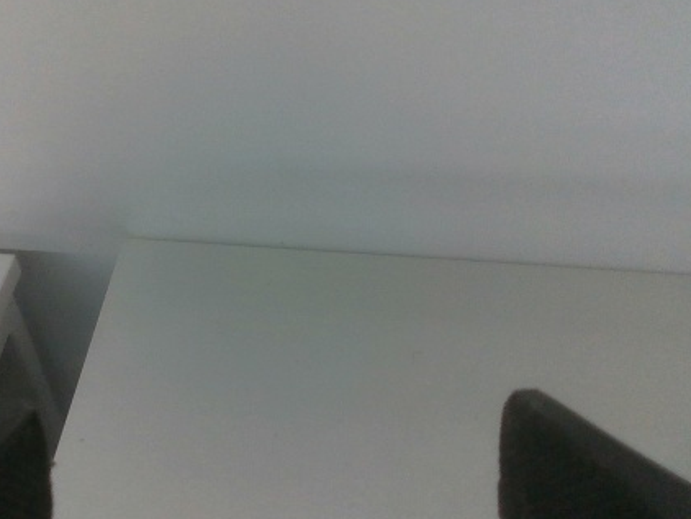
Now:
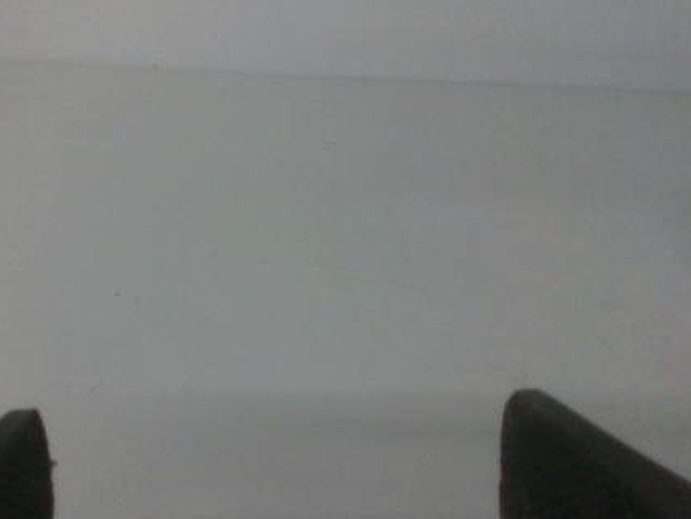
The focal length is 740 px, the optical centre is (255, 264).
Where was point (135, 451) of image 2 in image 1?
out of view
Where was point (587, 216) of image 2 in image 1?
hidden
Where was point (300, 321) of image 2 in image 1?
out of view
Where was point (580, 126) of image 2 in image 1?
[664, 339]
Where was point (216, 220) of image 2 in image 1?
[335, 476]
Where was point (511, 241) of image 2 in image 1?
hidden
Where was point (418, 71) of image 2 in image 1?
[521, 266]
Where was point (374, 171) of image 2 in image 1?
[466, 411]
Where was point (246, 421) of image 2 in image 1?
out of view
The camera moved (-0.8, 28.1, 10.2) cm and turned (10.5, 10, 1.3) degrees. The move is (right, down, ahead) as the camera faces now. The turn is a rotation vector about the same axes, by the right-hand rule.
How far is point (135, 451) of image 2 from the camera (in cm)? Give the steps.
Match in image 1: out of view, so can't triangulate
Depth ≈ 28.1 cm
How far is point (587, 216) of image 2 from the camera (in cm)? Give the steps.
Match in image 1: hidden, so can't triangulate
Depth ≈ 44.9 cm
